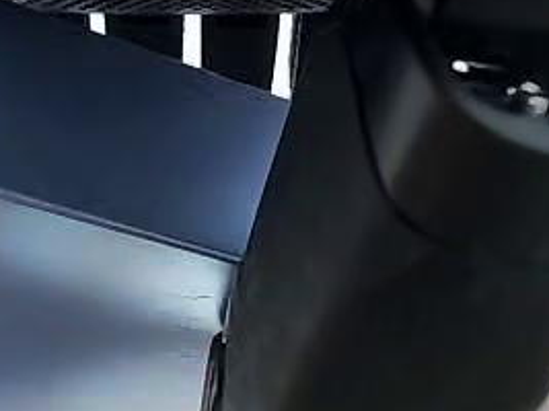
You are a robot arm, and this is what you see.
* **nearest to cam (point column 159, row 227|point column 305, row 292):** point column 305, row 292
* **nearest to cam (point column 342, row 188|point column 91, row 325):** point column 342, row 188
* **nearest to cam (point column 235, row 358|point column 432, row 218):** point column 432, row 218
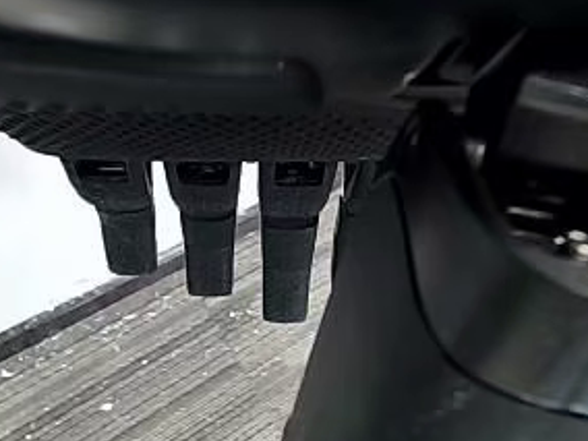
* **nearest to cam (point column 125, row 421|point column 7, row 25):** point column 7, row 25
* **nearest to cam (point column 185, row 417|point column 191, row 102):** point column 191, row 102
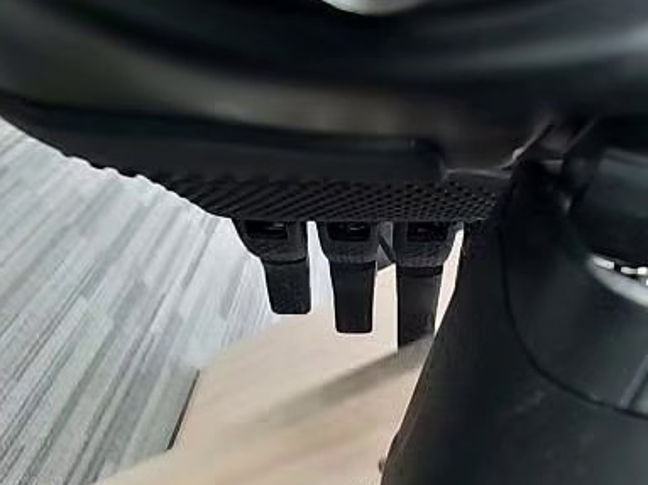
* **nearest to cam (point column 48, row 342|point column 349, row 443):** point column 349, row 443
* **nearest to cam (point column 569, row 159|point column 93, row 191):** point column 569, row 159
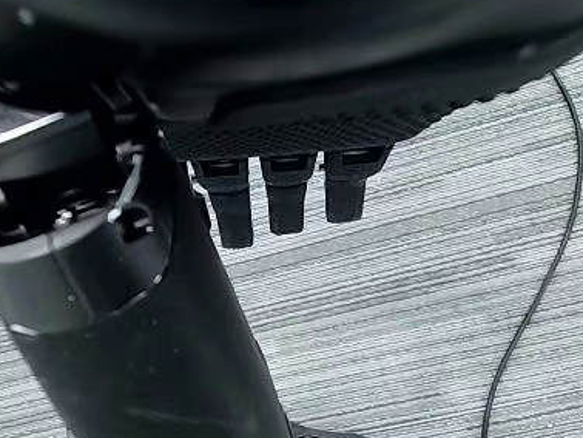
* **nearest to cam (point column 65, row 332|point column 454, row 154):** point column 65, row 332
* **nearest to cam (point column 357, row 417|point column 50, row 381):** point column 50, row 381
